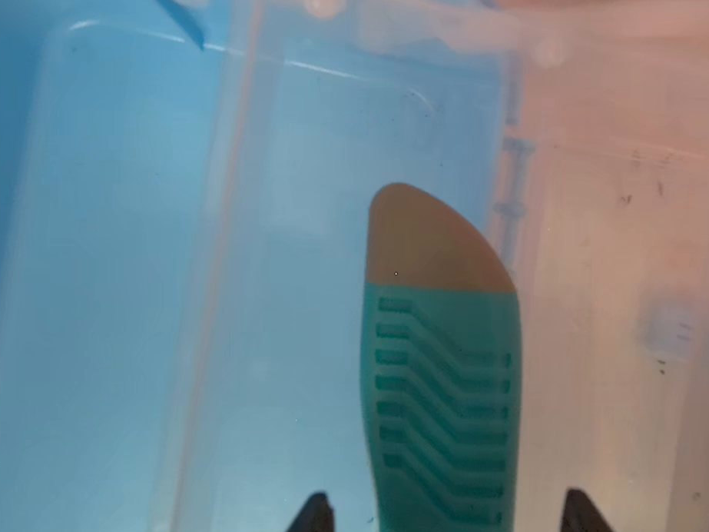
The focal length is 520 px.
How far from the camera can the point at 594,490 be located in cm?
19.5

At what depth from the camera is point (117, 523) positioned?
0.663 ft

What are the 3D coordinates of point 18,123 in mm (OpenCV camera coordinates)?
(-109, -45, 189)

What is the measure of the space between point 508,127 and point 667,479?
0.478 feet

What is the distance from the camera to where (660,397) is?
0.631 feet

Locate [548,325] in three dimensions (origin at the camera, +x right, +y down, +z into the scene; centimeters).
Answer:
(7.6, 2.2, 19.3)

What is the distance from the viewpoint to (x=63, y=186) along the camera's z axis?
0.196m

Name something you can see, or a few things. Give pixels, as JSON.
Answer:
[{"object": "teal knife", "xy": [439, 406]}]

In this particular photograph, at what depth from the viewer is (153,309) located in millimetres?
197

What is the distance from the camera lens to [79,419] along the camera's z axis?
200mm

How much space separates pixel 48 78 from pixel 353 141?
0.105 meters

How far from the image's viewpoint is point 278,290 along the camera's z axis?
0.195 m

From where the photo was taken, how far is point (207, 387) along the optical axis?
198mm

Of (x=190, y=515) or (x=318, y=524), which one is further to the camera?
(x=190, y=515)

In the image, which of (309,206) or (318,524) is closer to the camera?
(318,524)

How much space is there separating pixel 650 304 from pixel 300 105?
0.153m
